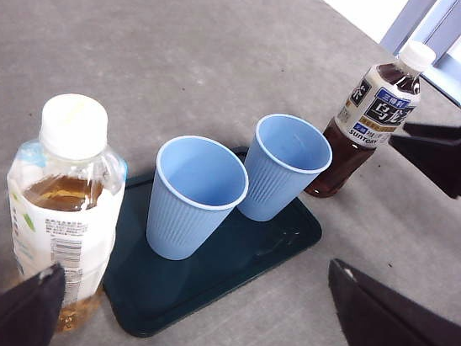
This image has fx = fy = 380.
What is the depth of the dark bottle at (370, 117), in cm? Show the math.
Real span ≈ 21.5 cm
Edge pixels: (311, 196), (424, 45)
Span in the image = √((424 − 311)² + (196 − 45)²) = 189 px
Depth = focal length × real span ÷ span in the image = 380 × 21.5 ÷ 189 = 43.2 cm
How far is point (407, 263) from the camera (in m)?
0.48
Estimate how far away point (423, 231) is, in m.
0.53
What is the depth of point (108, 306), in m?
0.34
